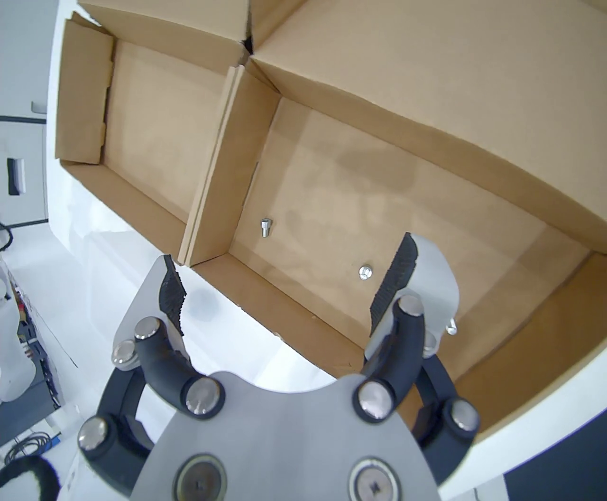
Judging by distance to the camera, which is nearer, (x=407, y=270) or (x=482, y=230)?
(x=407, y=270)

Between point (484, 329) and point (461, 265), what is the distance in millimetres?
65

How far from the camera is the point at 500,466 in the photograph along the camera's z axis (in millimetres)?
220

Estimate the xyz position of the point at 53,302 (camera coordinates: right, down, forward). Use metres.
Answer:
(-2.693, 0.702, 2.514)

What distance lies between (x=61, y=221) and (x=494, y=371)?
0.830 metres

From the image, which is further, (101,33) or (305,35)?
(101,33)

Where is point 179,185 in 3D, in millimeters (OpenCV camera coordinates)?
(-158, -79, 325)

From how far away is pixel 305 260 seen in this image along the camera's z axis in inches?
10.43

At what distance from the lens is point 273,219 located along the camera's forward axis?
272 millimetres

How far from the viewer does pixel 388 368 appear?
6.3cm

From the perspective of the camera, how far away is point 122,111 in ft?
1.120

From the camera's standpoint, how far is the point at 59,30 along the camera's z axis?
36.4 centimetres

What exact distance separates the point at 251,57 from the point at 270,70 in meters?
0.017

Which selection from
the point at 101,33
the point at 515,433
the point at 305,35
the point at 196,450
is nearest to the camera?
the point at 196,450

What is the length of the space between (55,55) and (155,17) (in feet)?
1.244

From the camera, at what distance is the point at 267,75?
190 millimetres

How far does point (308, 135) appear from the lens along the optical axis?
0.230 meters

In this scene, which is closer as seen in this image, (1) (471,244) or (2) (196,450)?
(2) (196,450)

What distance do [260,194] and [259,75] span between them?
119mm

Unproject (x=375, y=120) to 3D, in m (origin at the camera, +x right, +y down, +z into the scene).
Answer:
(0.065, -0.092, 0.168)

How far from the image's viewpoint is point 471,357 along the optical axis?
207mm

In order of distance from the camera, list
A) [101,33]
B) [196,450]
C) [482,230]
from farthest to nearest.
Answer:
[101,33] → [482,230] → [196,450]

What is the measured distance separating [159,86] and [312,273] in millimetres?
319
